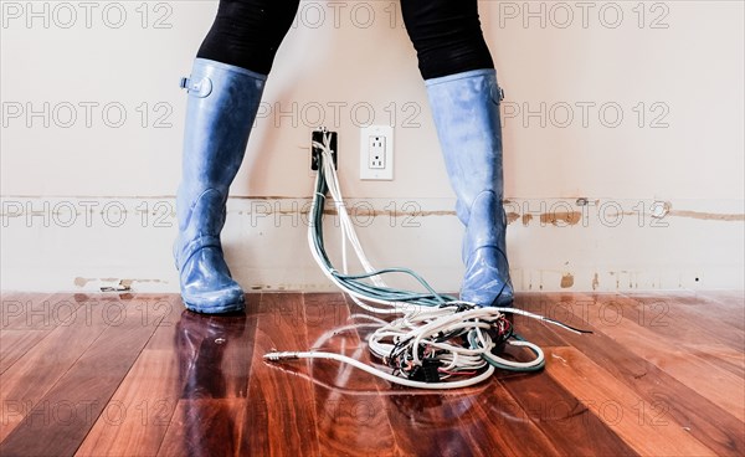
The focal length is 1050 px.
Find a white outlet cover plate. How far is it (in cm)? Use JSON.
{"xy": [366, 153], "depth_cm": 210.7}
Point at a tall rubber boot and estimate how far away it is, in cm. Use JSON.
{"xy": [211, 180], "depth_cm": 188.0}
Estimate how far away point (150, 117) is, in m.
2.06
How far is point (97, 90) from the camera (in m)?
2.05
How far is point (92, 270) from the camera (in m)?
2.06
